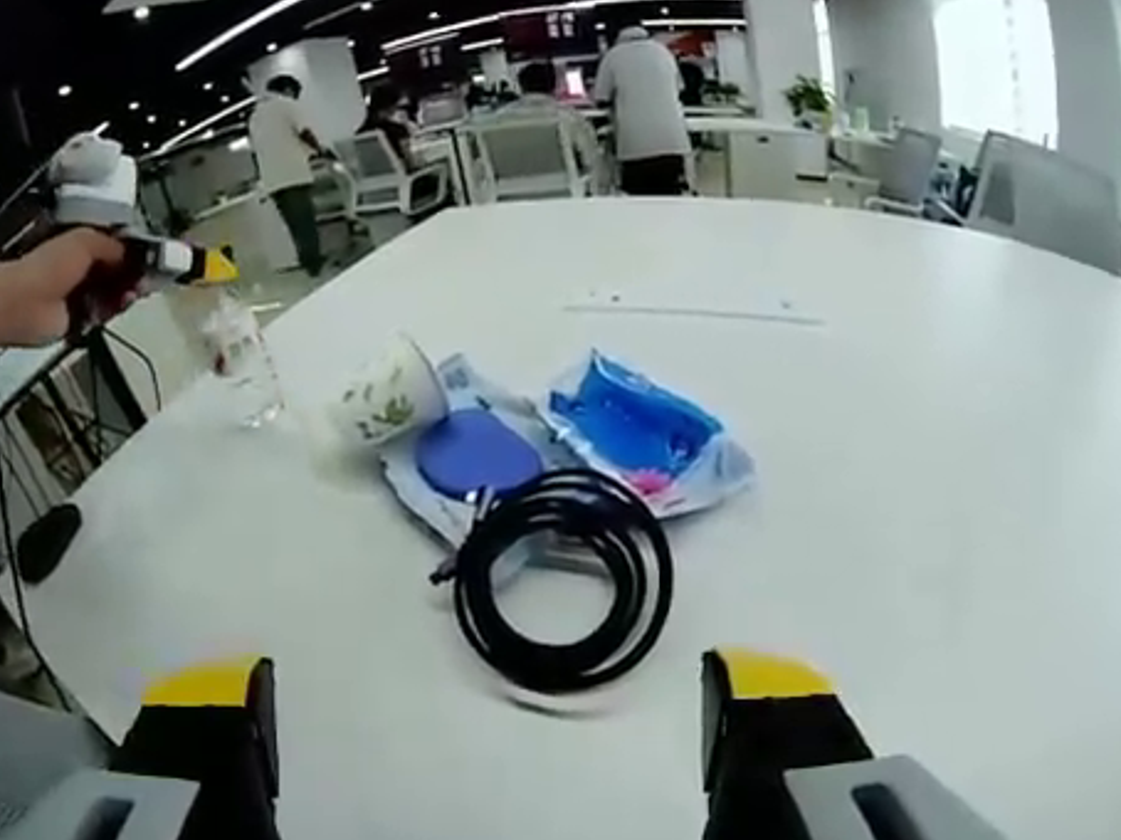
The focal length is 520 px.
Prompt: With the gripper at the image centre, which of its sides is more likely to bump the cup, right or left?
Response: left

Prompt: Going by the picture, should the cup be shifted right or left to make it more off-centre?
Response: left

